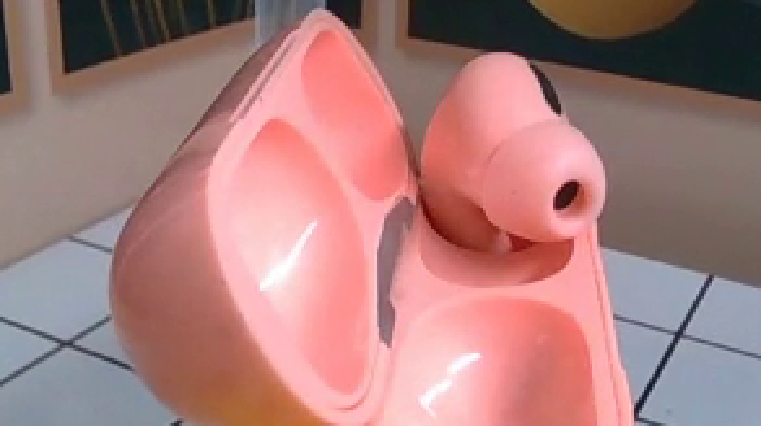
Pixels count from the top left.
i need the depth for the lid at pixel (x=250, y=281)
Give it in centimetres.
6.5
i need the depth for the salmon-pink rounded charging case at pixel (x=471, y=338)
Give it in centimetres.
8.7
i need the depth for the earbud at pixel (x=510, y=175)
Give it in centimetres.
9.8
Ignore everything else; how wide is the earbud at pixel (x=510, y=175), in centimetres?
1.7
